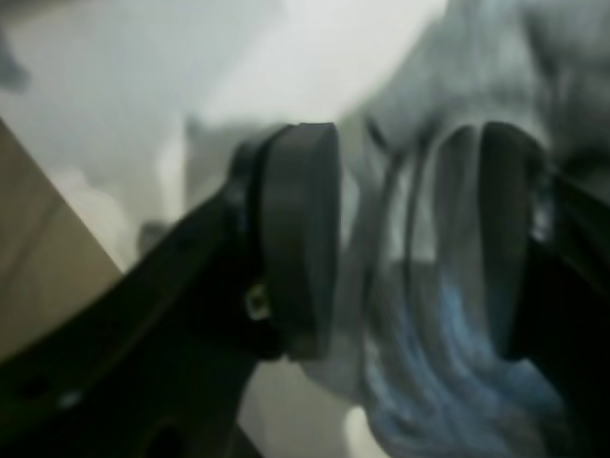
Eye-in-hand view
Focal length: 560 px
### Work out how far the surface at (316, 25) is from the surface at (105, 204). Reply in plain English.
From the surface at (316, 25) to the surface at (105, 204) it is 9.8 centimeters.

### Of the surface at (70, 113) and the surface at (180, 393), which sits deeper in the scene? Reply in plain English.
Of the surface at (70, 113) and the surface at (180, 393), the more distant from the viewpoint is the surface at (70, 113).

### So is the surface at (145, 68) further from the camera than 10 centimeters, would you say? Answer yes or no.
Yes.

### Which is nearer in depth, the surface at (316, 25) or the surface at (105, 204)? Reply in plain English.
Comparing the surface at (316, 25) and the surface at (105, 204), the smaller distance from the camera belongs to the surface at (316, 25).

